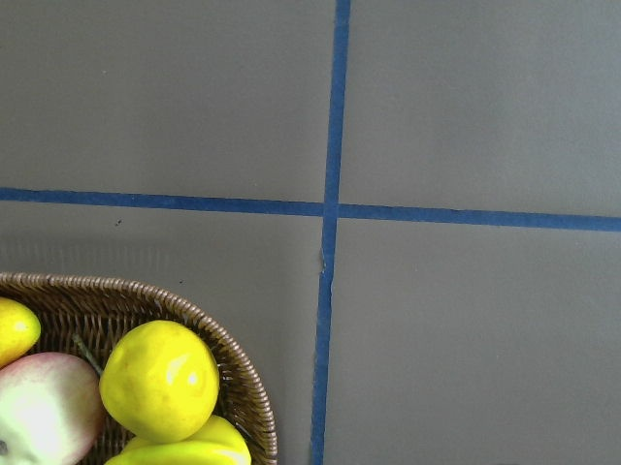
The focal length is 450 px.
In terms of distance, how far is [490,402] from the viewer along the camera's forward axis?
328 millimetres

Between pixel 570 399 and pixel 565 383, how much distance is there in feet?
0.042

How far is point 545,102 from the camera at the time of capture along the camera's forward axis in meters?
0.306

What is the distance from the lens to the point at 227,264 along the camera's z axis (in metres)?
0.335

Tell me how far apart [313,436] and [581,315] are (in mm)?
214

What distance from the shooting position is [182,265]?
13.30 inches

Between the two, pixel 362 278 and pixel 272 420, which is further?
pixel 362 278

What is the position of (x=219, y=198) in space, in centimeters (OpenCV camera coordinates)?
(-6.8, -2.4, 33.1)

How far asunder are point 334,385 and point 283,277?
9.0 centimetres

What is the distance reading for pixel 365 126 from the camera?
318 mm

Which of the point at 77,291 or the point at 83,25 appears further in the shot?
the point at 83,25

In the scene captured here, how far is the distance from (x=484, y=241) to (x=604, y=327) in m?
0.105

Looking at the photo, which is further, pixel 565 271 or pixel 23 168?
pixel 23 168

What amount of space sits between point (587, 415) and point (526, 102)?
22.8cm

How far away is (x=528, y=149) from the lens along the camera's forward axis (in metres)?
0.309

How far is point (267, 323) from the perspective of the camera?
33.6 cm

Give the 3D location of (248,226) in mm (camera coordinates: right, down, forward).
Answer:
(-46, -4, 331)

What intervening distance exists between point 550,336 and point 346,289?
0.149m

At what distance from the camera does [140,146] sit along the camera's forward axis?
0.333 metres

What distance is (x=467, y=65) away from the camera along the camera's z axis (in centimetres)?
30.8

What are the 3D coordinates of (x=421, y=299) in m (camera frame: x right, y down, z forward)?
(0.080, 0.050, 0.326)
